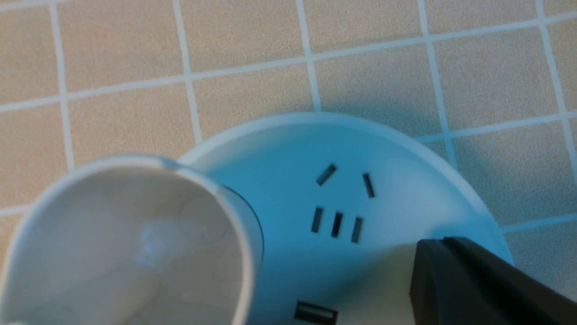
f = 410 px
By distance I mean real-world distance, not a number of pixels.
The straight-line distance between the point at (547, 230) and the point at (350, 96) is 8.7 cm.
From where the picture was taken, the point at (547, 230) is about 15.0 cm away.
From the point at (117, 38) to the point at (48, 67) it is 2.8 cm.
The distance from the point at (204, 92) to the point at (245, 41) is 2.4 cm.
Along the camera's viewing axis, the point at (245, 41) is 14.9 cm out.
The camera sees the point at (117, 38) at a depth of 15.2 cm.
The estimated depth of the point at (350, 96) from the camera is 15.0 cm.
